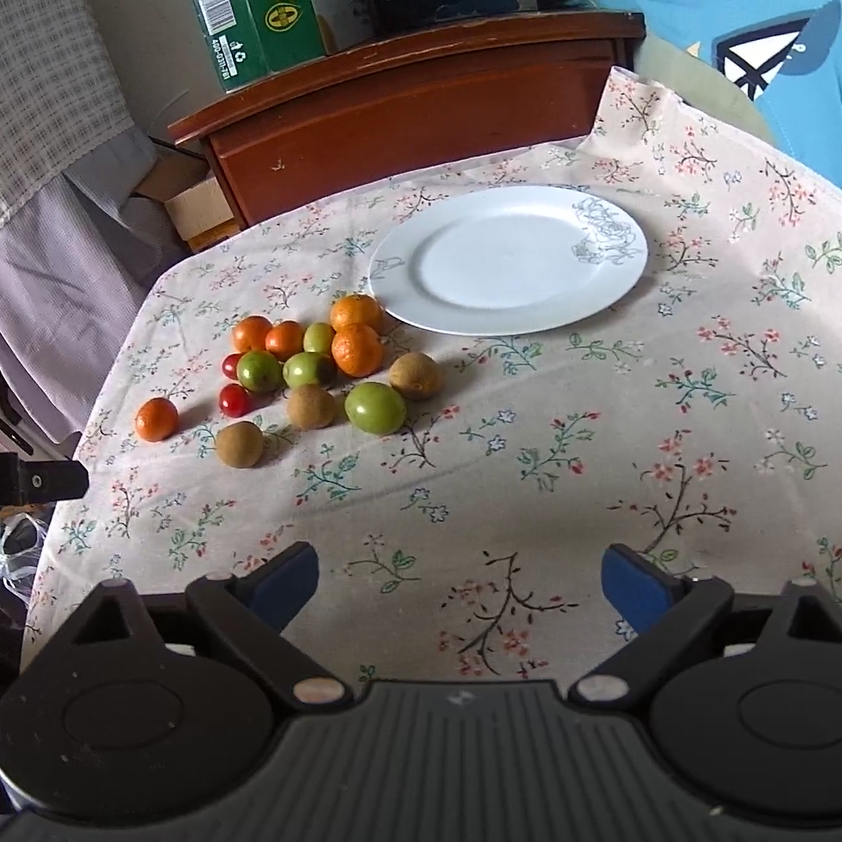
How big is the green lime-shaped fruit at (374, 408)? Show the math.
Real span: about 2.7 cm
Edge pixels: (368, 433), (382, 383)
Span in pixels = sqrt((382 - 368)^2 + (433 - 383)^2) = 52 px
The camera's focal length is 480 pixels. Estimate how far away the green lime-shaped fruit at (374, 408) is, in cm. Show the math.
Depth = focal length * real span / span in pixels = 480 * 2.7 / 52 = 24.9 cm
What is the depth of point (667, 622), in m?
0.07
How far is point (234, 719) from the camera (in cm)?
4.7
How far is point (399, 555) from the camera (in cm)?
21.3
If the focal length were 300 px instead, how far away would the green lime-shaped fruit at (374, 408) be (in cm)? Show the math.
Depth = focal length * real span / span in pixels = 300 * 2.7 / 52 = 15.6 cm
